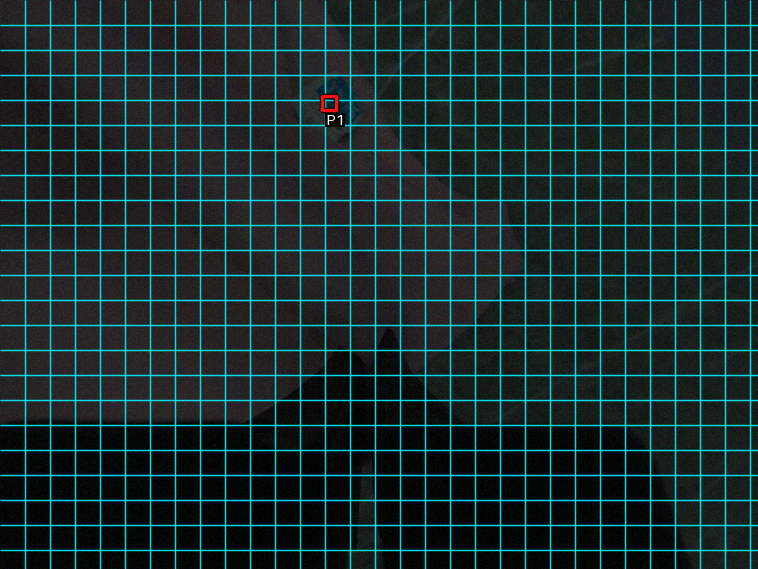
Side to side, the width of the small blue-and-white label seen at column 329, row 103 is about 0.024 m.
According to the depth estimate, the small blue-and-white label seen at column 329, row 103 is 0.189 m from the camera.
